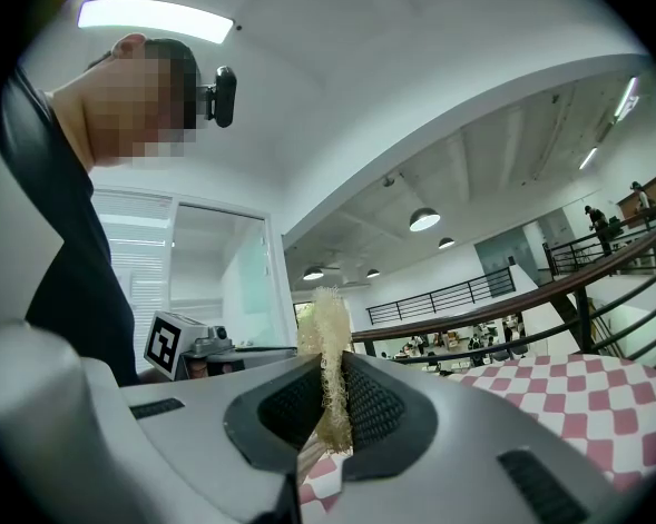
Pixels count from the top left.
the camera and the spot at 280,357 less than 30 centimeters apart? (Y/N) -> Y
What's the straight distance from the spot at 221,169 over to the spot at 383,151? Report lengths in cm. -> About 164 centimeters
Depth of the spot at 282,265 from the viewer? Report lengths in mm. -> About 1675 millimeters
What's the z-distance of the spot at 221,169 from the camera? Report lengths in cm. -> About 153 centimeters
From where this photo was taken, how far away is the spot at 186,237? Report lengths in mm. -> About 1197 millimeters
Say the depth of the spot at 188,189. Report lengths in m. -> About 1.24 meters
